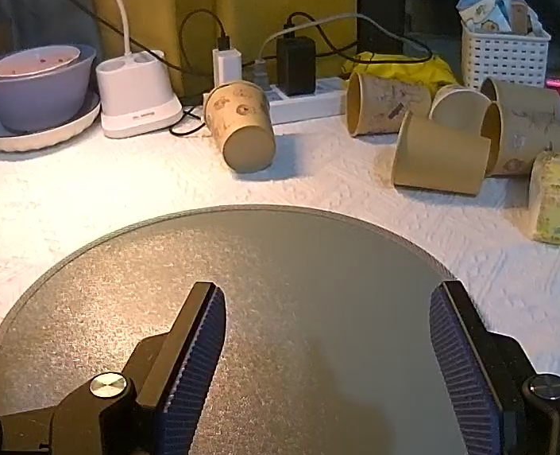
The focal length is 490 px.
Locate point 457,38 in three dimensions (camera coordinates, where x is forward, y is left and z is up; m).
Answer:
(0.631, -0.253, 0.268)

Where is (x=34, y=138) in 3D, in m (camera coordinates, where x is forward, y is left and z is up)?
(0.509, 0.286, 0.094)

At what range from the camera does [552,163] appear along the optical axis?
1.154ft

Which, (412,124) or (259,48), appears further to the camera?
(259,48)

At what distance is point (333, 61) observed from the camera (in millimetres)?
617

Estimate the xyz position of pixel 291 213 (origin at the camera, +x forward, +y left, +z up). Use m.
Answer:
(0.411, -0.009, 0.012)

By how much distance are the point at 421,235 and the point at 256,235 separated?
13.1 centimetres

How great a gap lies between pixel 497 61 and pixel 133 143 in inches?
17.05

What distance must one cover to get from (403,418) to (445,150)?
0.241m

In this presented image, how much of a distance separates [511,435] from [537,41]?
532mm

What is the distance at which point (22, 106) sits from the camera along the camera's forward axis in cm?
50.9

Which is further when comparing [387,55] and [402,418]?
[387,55]

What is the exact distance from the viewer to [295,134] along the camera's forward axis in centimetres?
55.3

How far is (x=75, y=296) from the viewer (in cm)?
33.0

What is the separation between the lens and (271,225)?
1.303ft

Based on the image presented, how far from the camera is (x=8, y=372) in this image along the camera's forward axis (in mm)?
268

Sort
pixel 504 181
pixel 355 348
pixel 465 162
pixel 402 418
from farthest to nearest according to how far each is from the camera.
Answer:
1. pixel 504 181
2. pixel 465 162
3. pixel 355 348
4. pixel 402 418

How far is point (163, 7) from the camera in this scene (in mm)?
550

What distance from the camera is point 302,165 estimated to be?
493 mm

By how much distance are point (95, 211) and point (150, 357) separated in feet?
1.189

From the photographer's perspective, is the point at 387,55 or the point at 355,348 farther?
the point at 387,55

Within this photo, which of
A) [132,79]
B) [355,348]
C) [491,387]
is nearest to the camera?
[491,387]

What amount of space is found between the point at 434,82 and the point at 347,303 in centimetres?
34.6
